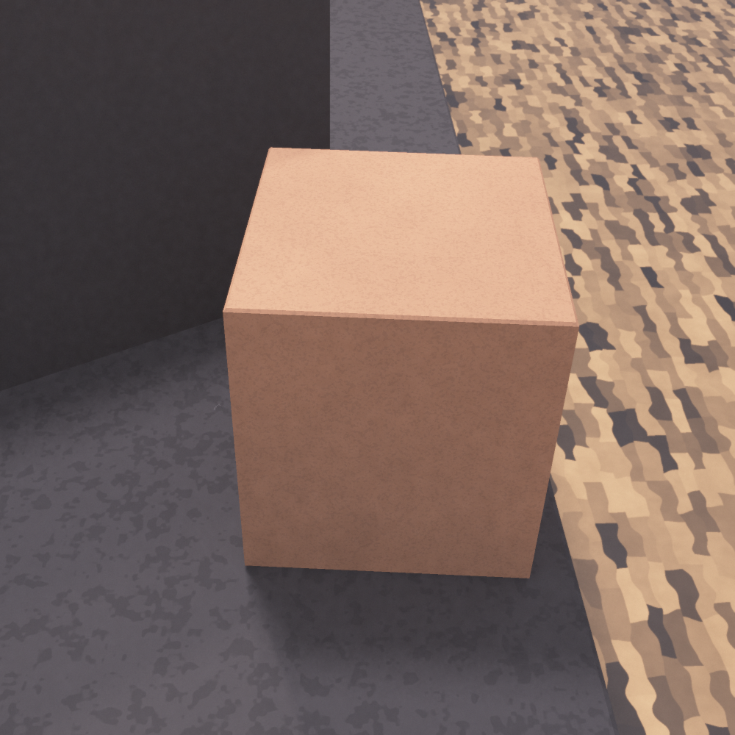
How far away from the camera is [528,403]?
254 millimetres

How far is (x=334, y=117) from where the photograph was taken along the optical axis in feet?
1.905

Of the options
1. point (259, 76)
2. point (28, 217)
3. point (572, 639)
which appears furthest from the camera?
point (259, 76)

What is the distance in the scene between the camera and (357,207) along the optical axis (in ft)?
0.927

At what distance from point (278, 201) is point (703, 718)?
124.3 cm

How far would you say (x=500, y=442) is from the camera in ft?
0.862

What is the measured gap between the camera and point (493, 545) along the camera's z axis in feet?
0.947

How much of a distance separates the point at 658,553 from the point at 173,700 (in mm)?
1386

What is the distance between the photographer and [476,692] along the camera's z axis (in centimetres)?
26.6

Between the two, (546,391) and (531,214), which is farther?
(531,214)

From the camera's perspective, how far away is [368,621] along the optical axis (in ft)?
0.933

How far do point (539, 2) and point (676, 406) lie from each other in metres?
2.556

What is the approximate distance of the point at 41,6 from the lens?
0.299 m

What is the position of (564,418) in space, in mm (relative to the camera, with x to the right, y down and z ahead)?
(376, 97, 1787)

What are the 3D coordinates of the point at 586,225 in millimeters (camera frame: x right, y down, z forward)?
(554, -361, 2381)

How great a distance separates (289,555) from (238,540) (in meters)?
0.022

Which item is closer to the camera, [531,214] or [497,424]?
[497,424]
